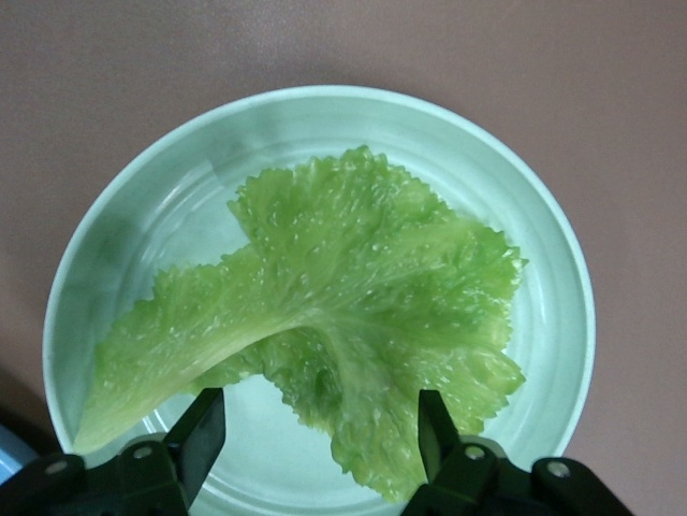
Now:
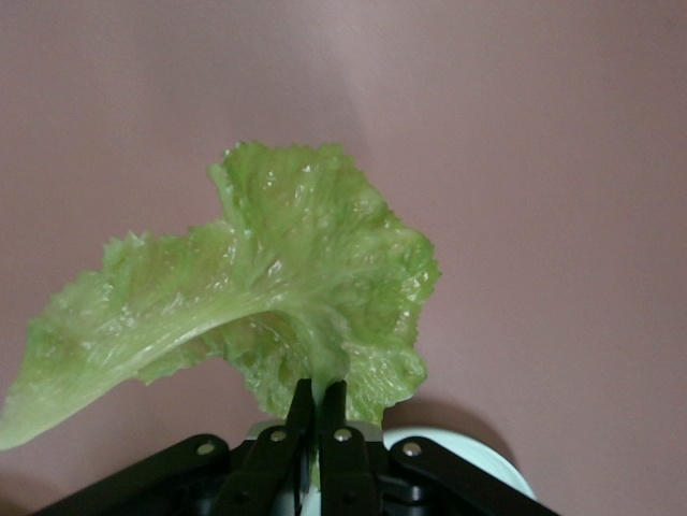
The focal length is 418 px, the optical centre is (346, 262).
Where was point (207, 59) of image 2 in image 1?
out of view
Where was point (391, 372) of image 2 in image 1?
moved
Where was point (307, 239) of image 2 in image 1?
moved
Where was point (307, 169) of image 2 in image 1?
moved
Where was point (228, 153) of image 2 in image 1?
moved
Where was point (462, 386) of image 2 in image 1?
[389, 33]
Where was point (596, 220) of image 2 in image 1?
out of view
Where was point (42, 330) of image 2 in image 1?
moved
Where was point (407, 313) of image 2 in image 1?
moved
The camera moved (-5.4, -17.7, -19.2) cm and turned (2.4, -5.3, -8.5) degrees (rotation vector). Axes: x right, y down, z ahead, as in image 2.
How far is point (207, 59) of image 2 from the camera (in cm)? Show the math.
Same point in image 1: out of view, so can't triangulate
Depth ≈ 29.9 cm
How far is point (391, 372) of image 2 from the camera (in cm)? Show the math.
Same point in image 1: it moved, so can't triangulate
Depth ≈ 14.9 cm
